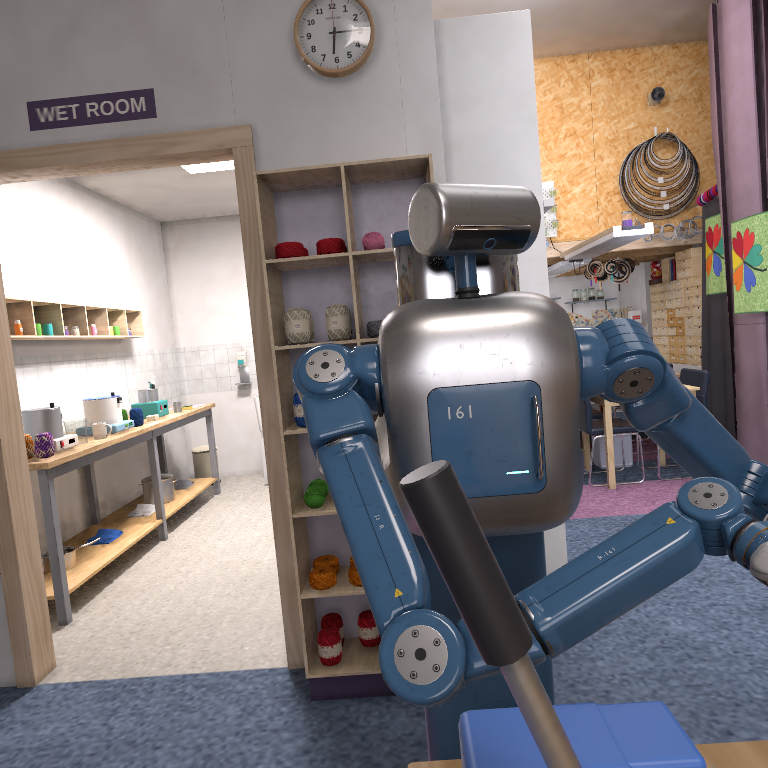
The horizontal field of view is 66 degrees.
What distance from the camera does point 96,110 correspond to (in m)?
2.265

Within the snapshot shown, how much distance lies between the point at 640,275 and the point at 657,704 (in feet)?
26.670

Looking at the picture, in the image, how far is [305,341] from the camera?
2.103 meters

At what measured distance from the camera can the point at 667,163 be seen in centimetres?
584.3

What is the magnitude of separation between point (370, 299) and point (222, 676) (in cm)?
163.7

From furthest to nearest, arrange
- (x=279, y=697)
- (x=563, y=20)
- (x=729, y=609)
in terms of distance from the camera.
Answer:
(x=563, y=20) → (x=729, y=609) → (x=279, y=697)

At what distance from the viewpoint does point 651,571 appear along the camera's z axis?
75.5 centimetres

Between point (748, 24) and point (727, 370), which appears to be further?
point (727, 370)

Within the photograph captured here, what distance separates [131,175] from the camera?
4.459 m

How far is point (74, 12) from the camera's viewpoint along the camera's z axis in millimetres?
2240

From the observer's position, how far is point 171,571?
11.898 feet

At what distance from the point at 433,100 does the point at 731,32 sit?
372.0cm

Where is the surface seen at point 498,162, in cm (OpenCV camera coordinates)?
(44.5, -86.1, 229.2)

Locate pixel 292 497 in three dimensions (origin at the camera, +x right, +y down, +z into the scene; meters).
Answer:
(-0.331, 0.411, 2.137)

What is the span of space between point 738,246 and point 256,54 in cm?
402.1

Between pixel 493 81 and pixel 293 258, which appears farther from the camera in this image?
pixel 493 81

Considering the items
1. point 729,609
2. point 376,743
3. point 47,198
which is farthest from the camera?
point 47,198

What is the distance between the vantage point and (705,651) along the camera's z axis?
89.28 inches

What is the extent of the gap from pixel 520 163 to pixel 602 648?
1.942 meters

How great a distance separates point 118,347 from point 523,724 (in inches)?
202.68

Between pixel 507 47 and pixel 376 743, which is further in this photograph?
pixel 507 47

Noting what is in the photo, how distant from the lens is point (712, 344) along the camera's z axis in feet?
18.986

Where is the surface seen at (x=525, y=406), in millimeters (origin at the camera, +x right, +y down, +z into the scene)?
(223, 36, 931)
